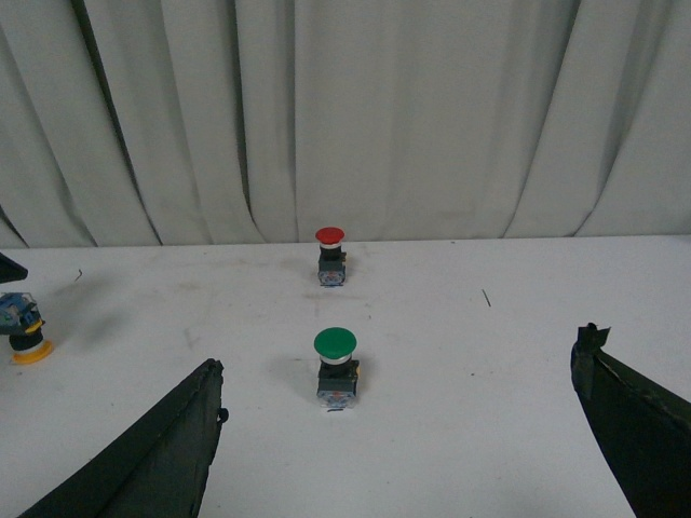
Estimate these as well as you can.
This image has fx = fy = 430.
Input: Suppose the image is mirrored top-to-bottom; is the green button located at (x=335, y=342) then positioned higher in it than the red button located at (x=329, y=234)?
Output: yes
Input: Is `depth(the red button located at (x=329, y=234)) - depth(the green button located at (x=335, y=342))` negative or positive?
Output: positive
